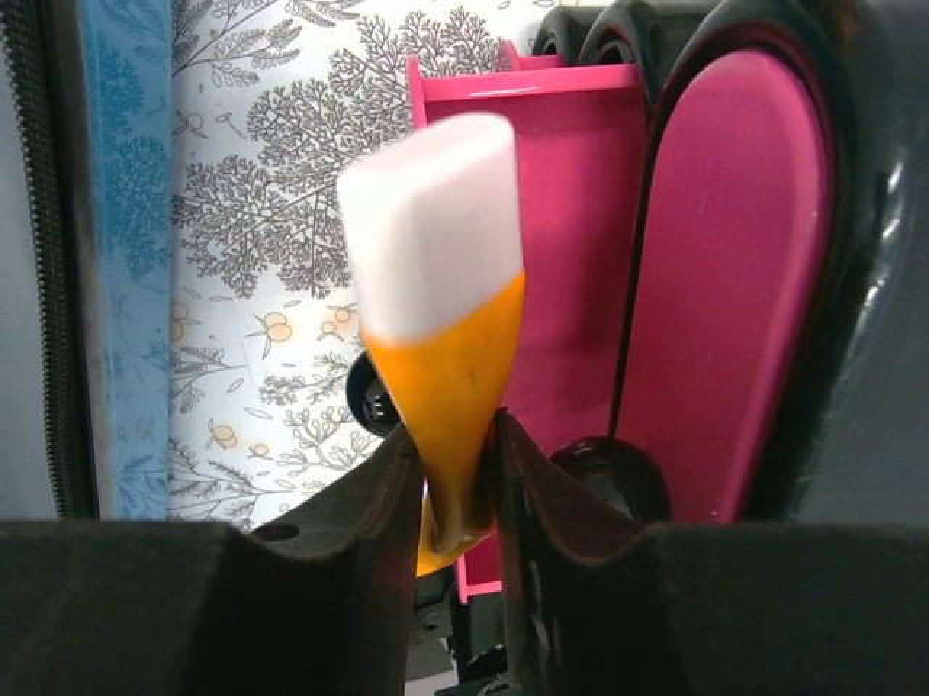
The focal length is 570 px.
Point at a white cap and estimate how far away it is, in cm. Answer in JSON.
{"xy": [436, 290], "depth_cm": 9.6}
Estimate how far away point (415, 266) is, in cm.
9.1
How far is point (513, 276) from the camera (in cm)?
10.7
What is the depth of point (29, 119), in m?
0.101
